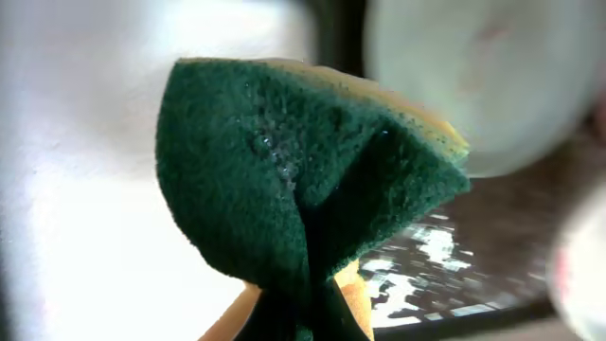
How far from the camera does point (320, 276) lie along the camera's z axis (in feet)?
0.24

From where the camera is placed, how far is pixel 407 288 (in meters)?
0.24

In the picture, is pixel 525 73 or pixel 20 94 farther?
pixel 525 73

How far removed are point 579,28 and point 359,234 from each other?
0.26 metres

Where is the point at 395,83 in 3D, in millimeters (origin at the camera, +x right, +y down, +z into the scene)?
(60, -57, 201)

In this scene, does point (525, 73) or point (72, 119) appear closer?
point (72, 119)

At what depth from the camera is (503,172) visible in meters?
0.24

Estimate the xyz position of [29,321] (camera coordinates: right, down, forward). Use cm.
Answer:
(-15.8, 8.7, 17.6)

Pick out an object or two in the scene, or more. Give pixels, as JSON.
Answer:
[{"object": "green sponge", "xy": [294, 180]}]

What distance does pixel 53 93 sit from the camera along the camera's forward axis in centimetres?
15.7

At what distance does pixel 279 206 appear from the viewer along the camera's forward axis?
2.80 inches

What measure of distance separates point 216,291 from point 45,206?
0.351 ft

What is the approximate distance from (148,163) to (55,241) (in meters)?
0.07

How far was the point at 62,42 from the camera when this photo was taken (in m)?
0.15

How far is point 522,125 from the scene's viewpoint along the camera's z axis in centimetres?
23.2

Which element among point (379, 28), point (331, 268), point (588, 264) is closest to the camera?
point (331, 268)

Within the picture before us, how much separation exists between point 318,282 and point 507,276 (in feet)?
0.88

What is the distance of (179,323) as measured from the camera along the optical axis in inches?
7.74
